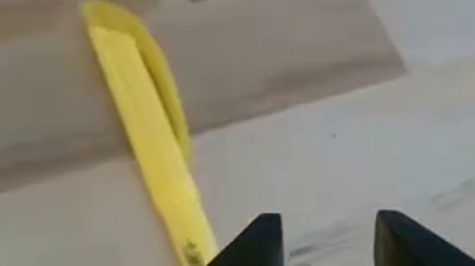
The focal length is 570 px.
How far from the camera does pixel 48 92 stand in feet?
0.536

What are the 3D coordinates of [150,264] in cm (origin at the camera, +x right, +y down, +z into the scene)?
(-2.2, 3.3, 14.7)

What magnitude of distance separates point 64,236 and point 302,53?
0.292ft

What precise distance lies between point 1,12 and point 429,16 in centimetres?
13.8

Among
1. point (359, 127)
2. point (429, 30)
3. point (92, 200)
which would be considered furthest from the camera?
point (429, 30)

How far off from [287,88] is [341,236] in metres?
0.048

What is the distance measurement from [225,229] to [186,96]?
0.041 metres

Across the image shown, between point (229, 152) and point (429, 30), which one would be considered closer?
point (229, 152)

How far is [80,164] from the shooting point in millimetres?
155

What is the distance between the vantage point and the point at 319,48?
0.183 m

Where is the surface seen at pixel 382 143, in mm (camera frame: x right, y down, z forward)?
(44, 3, 172)

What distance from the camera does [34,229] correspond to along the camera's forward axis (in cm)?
14.6

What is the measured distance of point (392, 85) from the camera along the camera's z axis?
18.2cm

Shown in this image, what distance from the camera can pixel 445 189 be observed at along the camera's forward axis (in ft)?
0.553

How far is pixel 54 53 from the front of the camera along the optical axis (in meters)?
0.169

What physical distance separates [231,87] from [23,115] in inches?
2.30

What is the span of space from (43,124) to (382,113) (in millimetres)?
99

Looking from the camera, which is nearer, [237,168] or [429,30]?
[237,168]

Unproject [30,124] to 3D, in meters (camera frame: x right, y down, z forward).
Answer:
(-0.055, -0.002, 0.158)

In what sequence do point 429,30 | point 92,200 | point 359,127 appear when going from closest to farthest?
point 92,200, point 359,127, point 429,30

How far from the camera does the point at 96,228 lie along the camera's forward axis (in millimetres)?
149

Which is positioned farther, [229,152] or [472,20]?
[472,20]

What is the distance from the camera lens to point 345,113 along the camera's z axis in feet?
0.572
